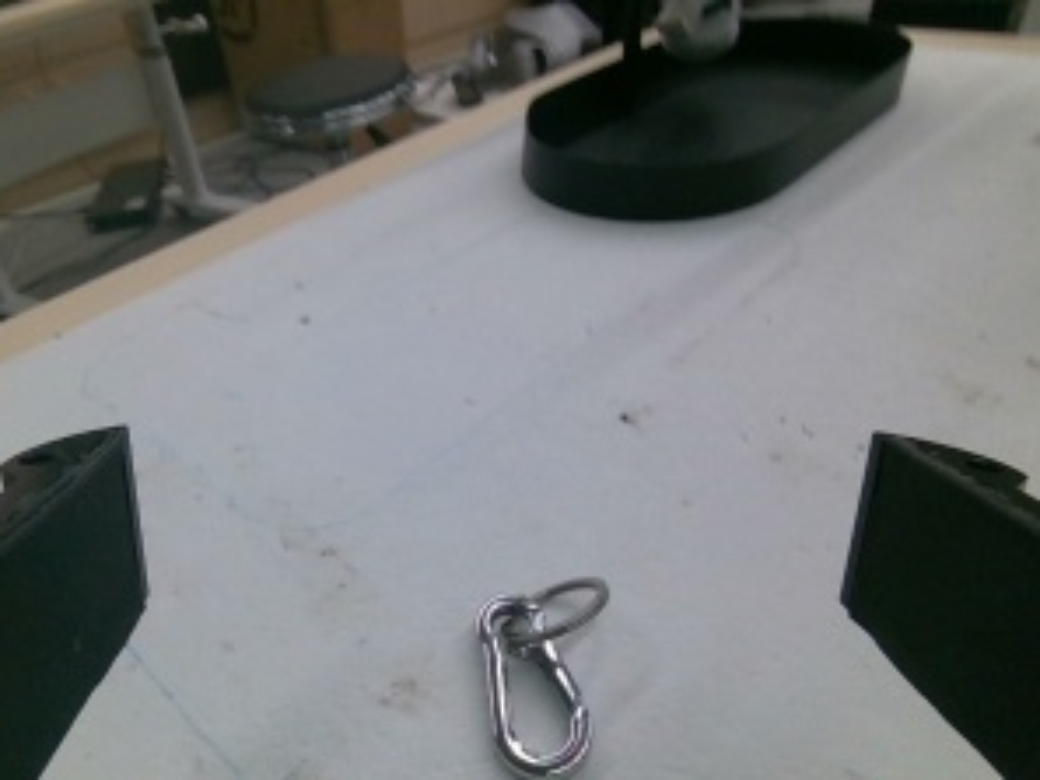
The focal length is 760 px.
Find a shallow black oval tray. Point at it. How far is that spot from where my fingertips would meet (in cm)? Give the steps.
Where the fingertips would meet: at (481, 469), depth ≈ 11.4 cm
Shallow black oval tray: at (667, 138), depth ≈ 47.0 cm
Ahead = object depth − fingertip depth = 47.0 − 11.4 = 35.6 cm
Right of the fingertips ≈ 14.5 cm
Down from the fingertips ≈ -18.2 cm
Total distance = √(ahead² + right² + down²) = √(35.6² + 14.5² + (-18.2)²) = 42.5 cm
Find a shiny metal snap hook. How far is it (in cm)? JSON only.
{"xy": [523, 641], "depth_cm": 20.2}
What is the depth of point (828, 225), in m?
0.363
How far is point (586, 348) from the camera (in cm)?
30.9
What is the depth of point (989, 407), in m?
0.255
